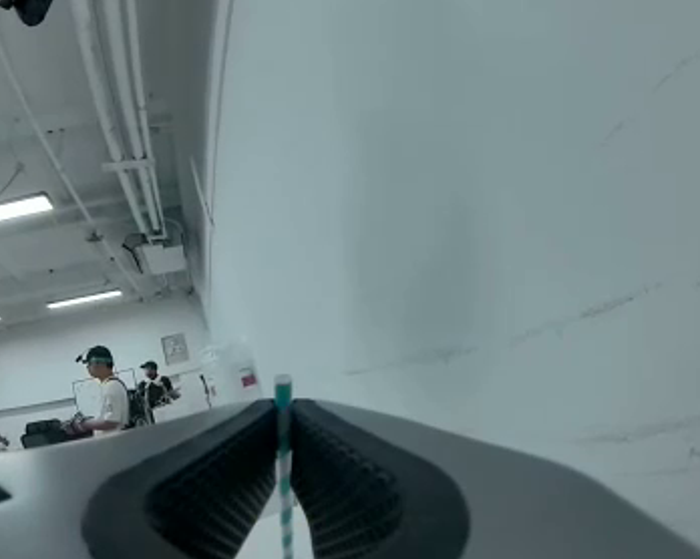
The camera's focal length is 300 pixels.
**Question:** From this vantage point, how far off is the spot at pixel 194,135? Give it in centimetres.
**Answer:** Approx. 180.2 centimetres

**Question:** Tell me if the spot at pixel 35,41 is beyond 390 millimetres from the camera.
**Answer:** Yes

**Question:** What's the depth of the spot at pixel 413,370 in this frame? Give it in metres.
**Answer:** Approx. 0.437 metres

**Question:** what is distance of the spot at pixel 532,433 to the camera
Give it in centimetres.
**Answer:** Approx. 28.4 centimetres

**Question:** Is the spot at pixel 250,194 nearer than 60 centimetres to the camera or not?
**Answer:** No

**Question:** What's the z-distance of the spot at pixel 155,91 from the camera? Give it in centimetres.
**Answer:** Approx. 187.4 centimetres

